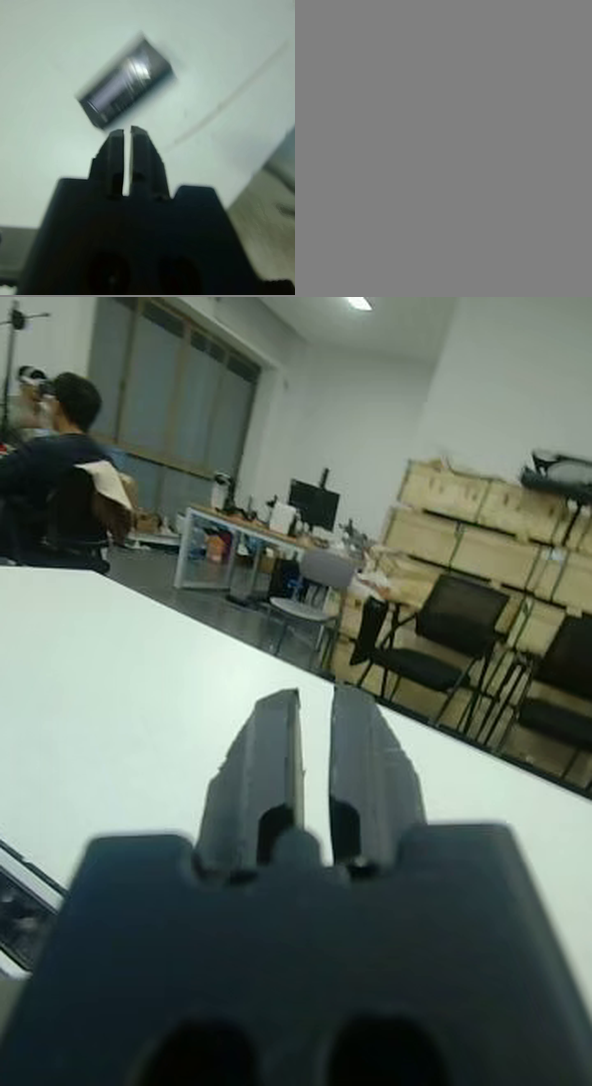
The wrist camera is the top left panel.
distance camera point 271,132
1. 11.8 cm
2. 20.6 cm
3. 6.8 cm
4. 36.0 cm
2
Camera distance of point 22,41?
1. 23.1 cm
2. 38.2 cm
2
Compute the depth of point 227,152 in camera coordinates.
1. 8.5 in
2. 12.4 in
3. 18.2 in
1
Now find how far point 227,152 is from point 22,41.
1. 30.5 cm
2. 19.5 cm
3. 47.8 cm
3
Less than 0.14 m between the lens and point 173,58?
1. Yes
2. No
2
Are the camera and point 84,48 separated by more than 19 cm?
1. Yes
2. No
1
